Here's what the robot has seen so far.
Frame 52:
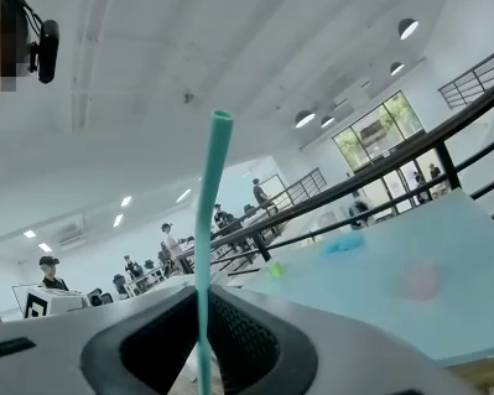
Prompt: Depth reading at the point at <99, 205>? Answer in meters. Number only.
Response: 2.28

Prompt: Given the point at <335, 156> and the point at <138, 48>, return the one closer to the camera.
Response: point at <138, 48>

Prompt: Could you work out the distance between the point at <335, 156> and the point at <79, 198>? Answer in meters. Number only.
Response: 8.53

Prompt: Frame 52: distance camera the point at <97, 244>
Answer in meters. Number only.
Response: 5.35

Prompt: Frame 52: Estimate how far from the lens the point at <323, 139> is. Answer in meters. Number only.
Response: 7.82

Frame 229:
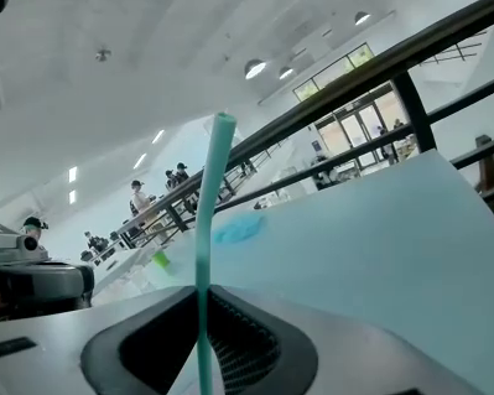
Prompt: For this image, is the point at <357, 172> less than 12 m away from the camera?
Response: yep

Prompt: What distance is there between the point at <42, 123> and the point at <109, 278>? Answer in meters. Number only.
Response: 2.66

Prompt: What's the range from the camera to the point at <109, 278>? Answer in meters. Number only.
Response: 1.31

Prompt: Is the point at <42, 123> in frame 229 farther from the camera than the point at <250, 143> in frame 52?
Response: nope

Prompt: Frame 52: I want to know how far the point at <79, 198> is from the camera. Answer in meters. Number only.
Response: 2.06

